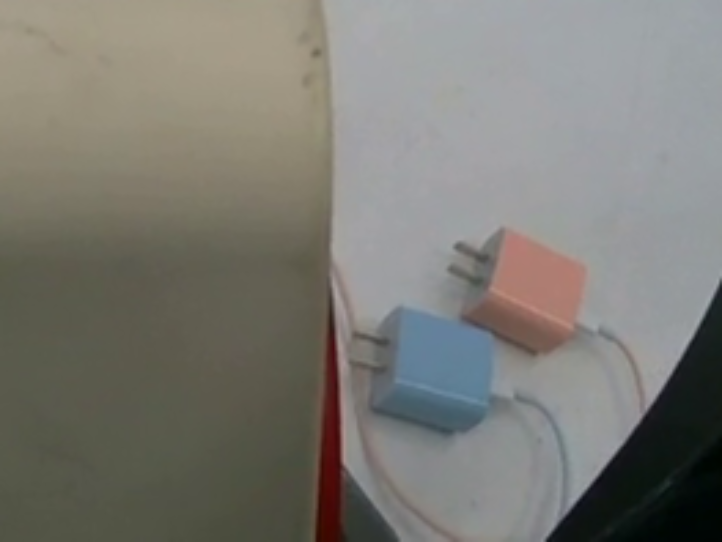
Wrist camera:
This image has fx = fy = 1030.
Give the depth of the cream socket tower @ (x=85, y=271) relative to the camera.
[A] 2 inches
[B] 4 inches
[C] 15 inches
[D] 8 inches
A

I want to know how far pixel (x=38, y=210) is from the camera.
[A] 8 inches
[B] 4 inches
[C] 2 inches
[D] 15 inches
C

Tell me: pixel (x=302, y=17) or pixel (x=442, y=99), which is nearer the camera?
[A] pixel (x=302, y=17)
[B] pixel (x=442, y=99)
A

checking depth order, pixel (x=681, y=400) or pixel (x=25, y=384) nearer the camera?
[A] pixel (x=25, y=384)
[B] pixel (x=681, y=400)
A

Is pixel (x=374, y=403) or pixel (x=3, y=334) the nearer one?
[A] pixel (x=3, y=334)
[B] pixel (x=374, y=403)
A

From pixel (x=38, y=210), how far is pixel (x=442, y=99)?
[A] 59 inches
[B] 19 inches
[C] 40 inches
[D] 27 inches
B

